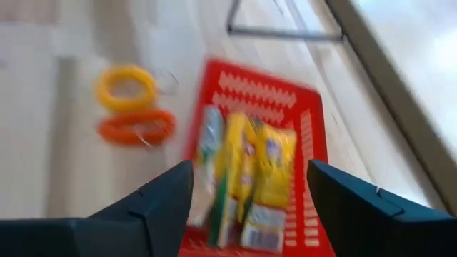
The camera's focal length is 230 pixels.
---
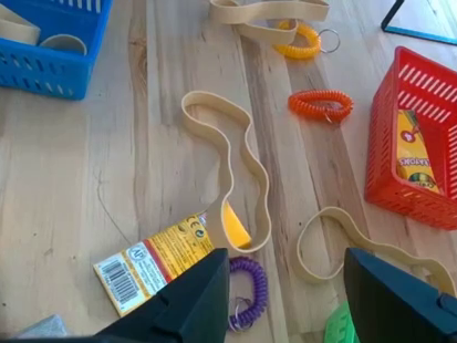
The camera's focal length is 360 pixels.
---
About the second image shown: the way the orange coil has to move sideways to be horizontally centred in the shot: left.
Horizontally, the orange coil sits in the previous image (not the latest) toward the left.
